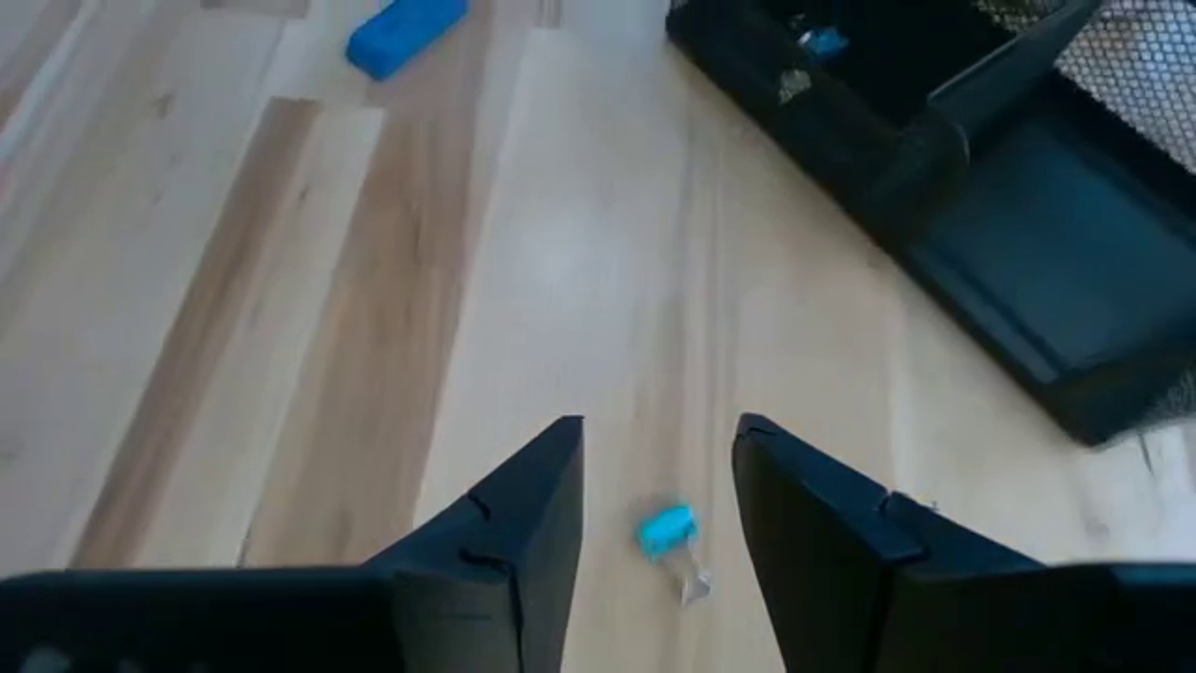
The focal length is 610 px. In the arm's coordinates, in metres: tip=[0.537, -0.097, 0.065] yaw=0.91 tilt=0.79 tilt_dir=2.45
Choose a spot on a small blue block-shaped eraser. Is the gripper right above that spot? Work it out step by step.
Small blue block-shaped eraser: at (669, 529)
Where the gripper would land: (641, 504)
Gap right in the picture ≈ 0.006 m
Gap up in the picture ≈ -0.008 m
Picture right, in the arm's axes = (cos(yaw), sin(yaw)) = (cos(0.91), sin(0.91)) = (0.614, 0.790)
Picture up, in the arm's axes = (-sin(yaw), cos(yaw)) = (-0.790, 0.614)
Move = gap right · picture right + gap up · picture up = 0.006 · (0.614, 0.790) + (-0.008) · (-0.790, 0.614) = (0.010, 0.000) m
New position = tip + move = (0.537, -0.097) + (0.010, 0.000) = (0.547, -0.097) m
Distance to move = √(0.010² + 0.000²) = 0.010 m
Lined up (within 0.02 m)? 0.010 < 0.02, so yes
